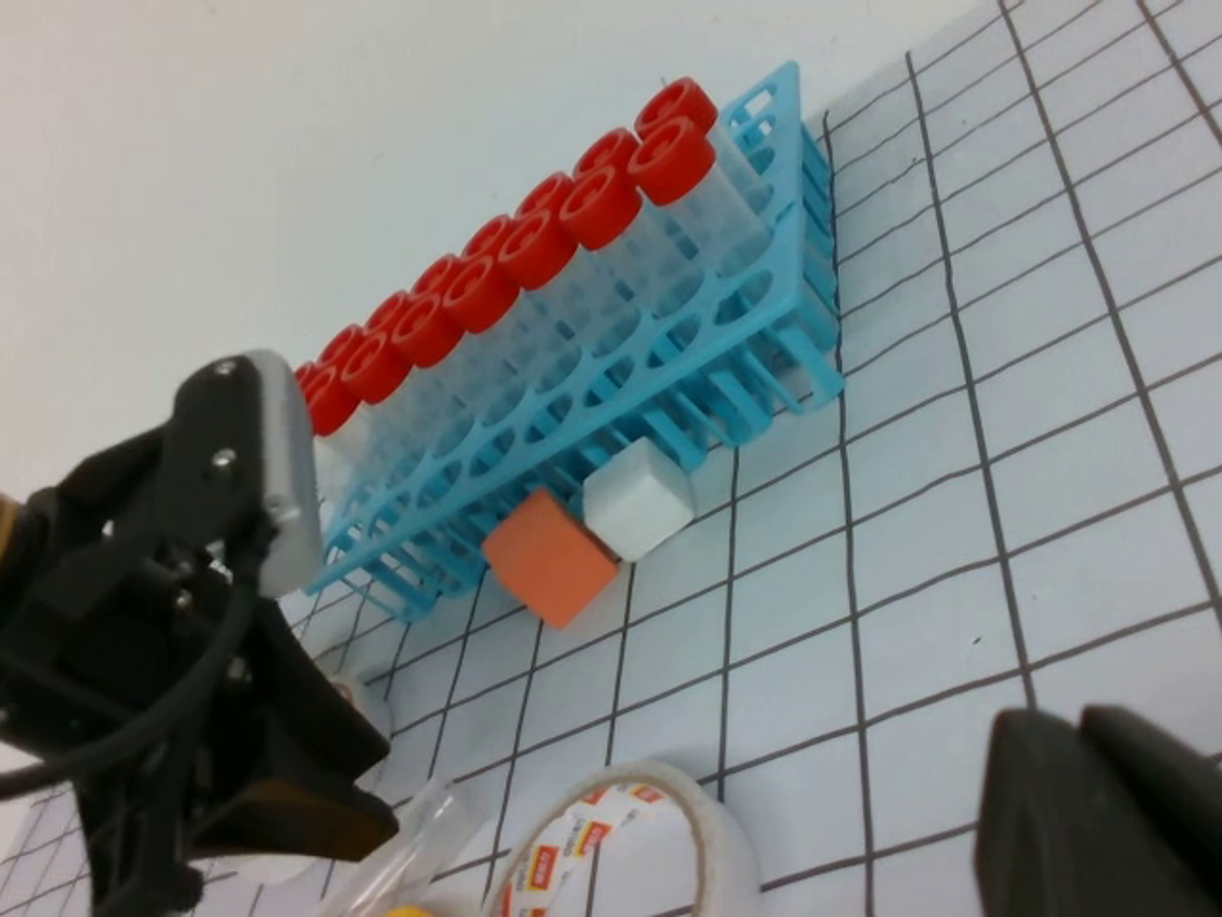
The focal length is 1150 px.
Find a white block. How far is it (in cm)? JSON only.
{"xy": [638, 499], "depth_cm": 42.5}
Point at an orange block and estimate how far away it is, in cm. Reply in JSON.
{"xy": [550, 554], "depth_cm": 43.2}
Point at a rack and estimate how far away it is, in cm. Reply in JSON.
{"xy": [783, 365], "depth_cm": 44.1}
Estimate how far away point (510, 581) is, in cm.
43.2
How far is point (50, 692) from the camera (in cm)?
29.0
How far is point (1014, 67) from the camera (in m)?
0.493
